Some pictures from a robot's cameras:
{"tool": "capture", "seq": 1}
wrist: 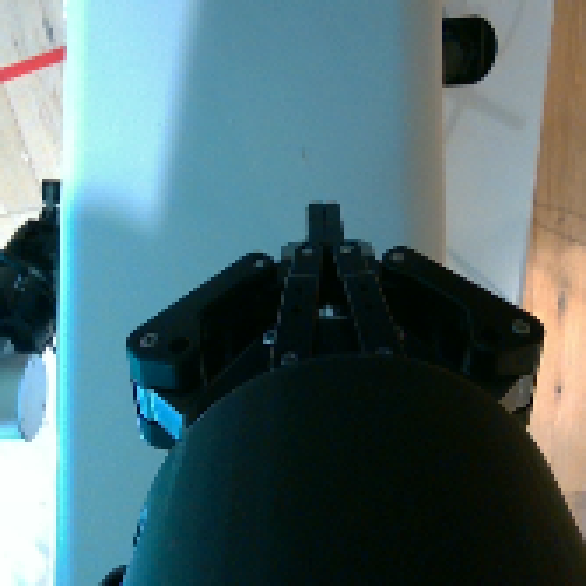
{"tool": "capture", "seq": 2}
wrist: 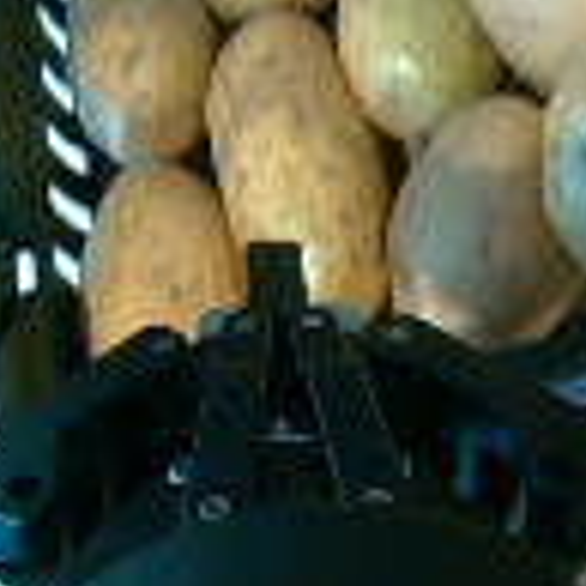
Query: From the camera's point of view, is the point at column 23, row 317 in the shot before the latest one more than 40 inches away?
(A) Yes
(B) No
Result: B
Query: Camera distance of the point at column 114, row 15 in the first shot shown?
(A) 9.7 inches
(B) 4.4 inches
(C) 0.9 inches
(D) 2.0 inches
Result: A
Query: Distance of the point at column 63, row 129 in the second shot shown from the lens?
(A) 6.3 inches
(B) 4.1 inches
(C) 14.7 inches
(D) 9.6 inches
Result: C
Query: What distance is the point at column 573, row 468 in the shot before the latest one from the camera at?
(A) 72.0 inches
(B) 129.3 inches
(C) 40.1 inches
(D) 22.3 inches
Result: C
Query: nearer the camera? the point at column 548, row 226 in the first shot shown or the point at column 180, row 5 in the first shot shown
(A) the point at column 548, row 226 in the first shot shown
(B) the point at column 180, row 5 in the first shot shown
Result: B
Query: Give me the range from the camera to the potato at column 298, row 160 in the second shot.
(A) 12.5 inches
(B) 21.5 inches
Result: A
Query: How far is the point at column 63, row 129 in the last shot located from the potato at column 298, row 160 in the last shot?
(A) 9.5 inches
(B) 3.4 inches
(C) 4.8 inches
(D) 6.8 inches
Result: C
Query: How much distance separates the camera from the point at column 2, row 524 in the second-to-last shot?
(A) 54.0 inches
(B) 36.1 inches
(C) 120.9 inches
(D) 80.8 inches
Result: A
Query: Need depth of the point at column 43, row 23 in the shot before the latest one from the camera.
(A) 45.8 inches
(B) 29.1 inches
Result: B
